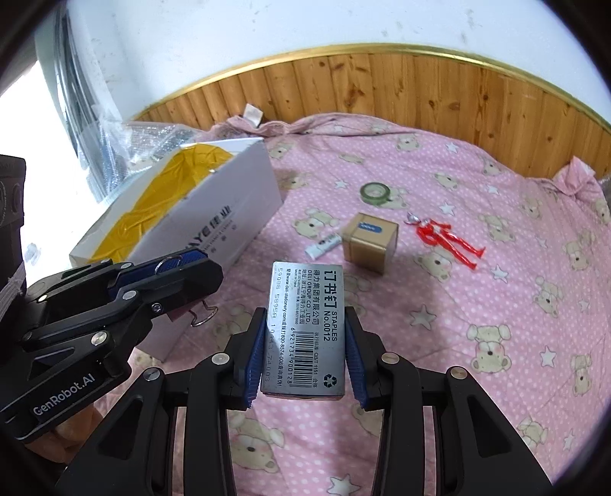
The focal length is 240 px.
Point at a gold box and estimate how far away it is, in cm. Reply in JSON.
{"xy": [370, 238], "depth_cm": 24.1}
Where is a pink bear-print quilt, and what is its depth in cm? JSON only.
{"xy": [453, 317], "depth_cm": 20.5}
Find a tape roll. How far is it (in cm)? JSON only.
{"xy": [374, 193], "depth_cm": 35.1}
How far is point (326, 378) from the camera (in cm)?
9.3
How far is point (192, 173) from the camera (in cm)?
44.3
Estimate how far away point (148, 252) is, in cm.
19.7
